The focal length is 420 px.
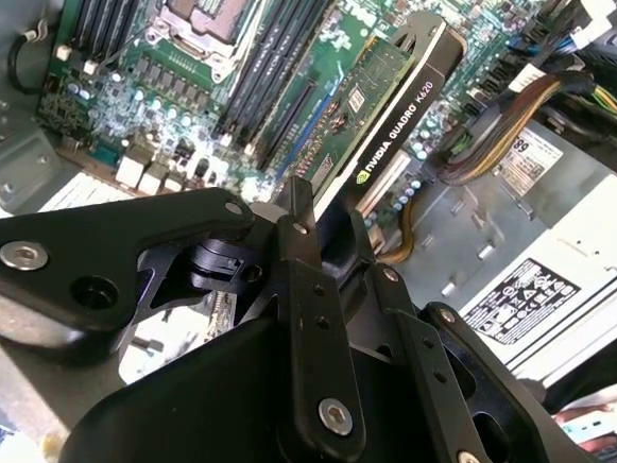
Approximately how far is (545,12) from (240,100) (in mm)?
244

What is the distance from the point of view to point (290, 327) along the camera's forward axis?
78 mm

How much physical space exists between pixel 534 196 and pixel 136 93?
0.306m

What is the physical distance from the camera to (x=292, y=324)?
0.079 metres

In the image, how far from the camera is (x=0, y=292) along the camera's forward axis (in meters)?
0.060

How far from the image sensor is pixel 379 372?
0.087 metres

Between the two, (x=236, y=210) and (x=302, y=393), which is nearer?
(x=302, y=393)

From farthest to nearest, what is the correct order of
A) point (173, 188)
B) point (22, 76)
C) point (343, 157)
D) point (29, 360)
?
point (173, 188) > point (22, 76) > point (343, 157) > point (29, 360)

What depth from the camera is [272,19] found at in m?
0.312

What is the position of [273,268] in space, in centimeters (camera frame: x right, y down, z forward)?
(-0.9, 0.9, 10.7)

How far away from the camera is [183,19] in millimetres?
311

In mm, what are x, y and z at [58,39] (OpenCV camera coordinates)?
(-194, -149, 319)

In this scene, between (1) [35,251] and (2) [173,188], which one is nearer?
(1) [35,251]

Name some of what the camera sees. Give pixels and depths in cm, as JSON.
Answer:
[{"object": "motherboard", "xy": [177, 91], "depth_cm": 33.7}, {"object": "gpu", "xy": [395, 118], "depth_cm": 13.9}]

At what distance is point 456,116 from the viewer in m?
0.357

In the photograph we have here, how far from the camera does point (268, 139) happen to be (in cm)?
36.4

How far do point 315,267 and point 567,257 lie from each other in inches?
8.69

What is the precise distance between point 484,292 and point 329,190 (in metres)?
0.176
